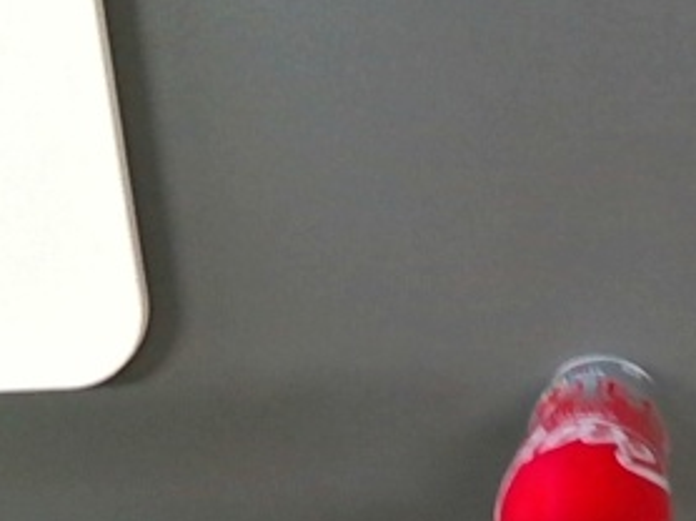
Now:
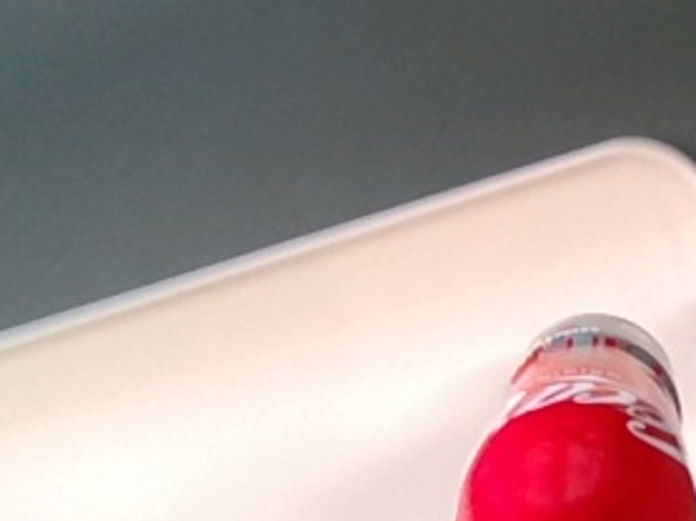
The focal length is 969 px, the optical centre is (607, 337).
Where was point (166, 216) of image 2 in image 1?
out of view
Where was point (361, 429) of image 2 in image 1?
out of view
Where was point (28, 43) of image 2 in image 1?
out of view
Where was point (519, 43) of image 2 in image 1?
out of view
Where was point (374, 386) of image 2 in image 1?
out of view
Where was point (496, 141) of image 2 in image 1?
out of view
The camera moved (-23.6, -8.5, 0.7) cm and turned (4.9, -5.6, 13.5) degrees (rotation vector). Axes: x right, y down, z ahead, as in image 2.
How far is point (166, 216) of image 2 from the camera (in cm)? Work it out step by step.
In image 1: out of view, so can't triangulate
Depth by eye: about 37.6 cm
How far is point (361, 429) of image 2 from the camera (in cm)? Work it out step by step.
In image 1: out of view, so can't triangulate
Depth by eye: about 37.6 cm
